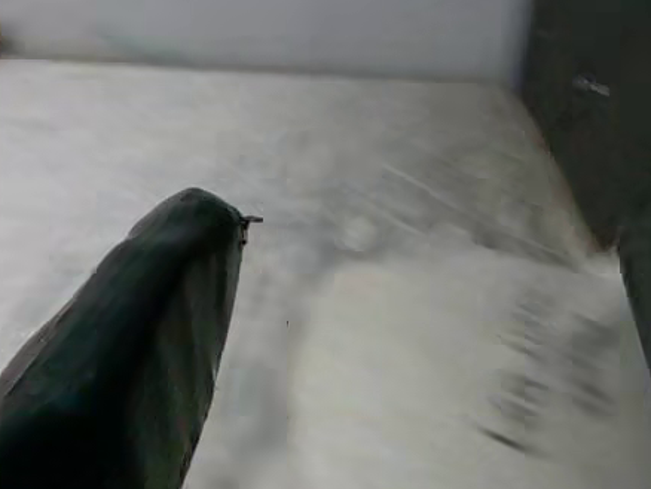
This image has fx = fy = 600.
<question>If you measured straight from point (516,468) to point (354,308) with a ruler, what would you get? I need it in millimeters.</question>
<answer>The 3D distance between point (516,468) and point (354,308) comes to 179 millimeters.</answer>
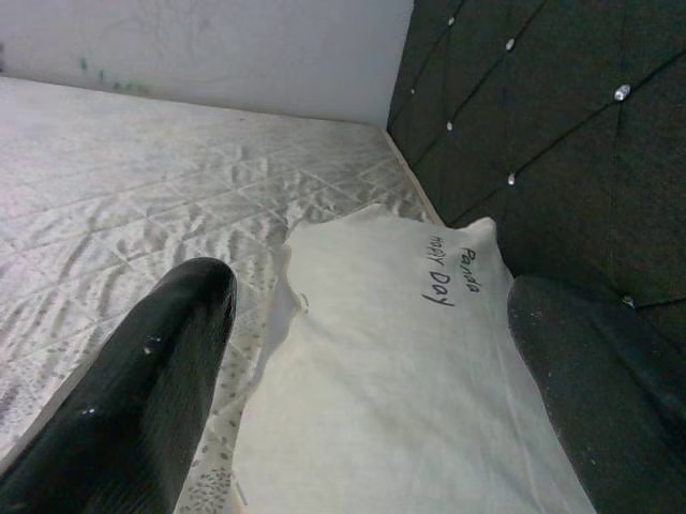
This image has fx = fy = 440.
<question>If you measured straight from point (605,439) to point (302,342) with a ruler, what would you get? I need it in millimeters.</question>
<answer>The 3D distance between point (605,439) and point (302,342) comes to 343 millimeters.</answer>
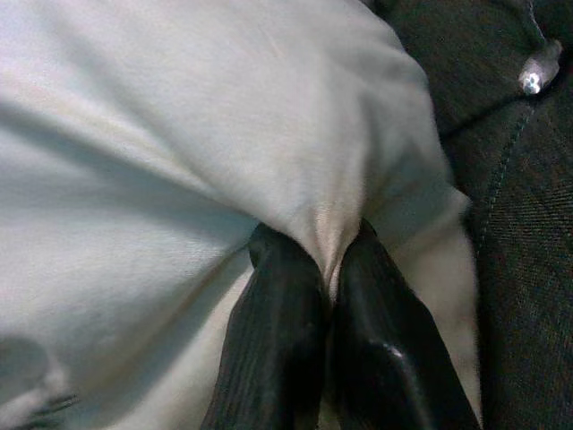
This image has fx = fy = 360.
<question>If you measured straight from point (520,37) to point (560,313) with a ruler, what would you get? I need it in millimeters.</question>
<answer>The 3D distance between point (520,37) and point (560,313) comes to 112 millimeters.</answer>
